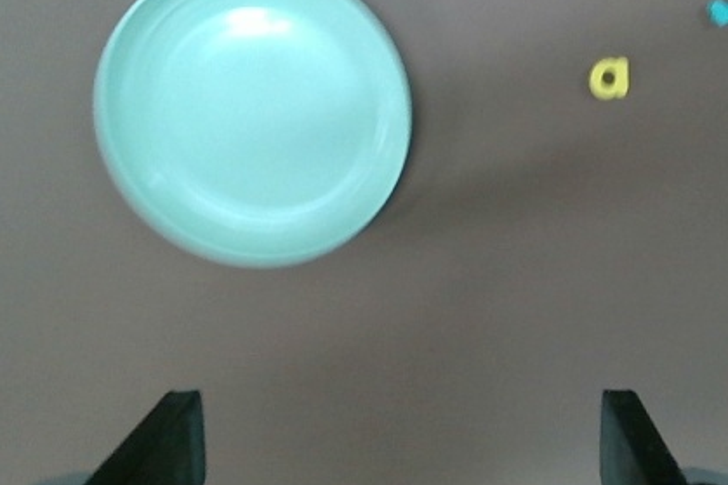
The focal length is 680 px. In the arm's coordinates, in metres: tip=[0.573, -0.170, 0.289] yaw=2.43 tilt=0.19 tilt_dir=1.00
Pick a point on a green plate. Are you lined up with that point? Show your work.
Green plate: pixel (254, 94)
Spot straight below the gripper: (419, 121)
Offset right in the picture ≈ -0.108 m
Offset up in the picture ≈ 0.022 m
Picture right, in the arm's axes = (cos(yaw), sin(yaw)) = (cos(2.43), sin(2.43)) = (-0.757, 0.653)
Picture up, in the arm's axes = (-sin(yaw), cos(yaw)) = (-0.653, -0.757)
Move = offset right × picture right + offset up × picture up = -0.108 × (-0.757, 0.653) + 0.022 × (-0.653, -0.757) = (0.067, -0.087) m
New position = tip + move = (0.573, -0.170) + (0.067, -0.087) = (0.640, -0.257) m
Distance to move = √(0.067² + (-0.087)²) = 0.110 m
Lined up (within 0.02 m)? 0.110 ≥ 0.02, so no
